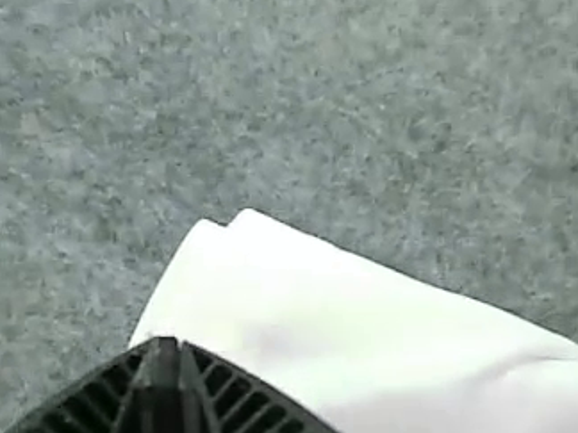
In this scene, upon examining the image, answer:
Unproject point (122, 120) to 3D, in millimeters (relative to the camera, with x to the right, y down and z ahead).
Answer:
(-33, -19, 157)

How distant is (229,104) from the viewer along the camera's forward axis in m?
0.160

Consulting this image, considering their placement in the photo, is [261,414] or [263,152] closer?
[261,414]

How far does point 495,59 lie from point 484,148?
1.8cm

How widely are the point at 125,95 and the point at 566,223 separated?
0.293ft

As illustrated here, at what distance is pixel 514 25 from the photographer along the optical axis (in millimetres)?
168

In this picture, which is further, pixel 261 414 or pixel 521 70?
pixel 521 70

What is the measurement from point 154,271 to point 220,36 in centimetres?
4.9

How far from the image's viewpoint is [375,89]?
16.3 centimetres

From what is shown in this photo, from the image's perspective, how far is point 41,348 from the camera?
0.491 feet

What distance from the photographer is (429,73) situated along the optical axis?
0.165 metres

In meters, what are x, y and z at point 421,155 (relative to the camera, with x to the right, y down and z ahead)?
(0.026, -0.012, 0.162)

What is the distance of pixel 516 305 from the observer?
16.0cm

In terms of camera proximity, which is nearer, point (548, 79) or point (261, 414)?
point (261, 414)

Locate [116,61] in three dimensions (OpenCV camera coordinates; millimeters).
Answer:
(-34, -31, 159)

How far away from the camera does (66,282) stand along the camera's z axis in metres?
0.152

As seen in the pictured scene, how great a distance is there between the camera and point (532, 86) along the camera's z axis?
16.7 cm

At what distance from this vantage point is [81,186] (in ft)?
0.508

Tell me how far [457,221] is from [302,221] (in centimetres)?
3.0

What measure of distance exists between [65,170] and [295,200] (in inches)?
1.78
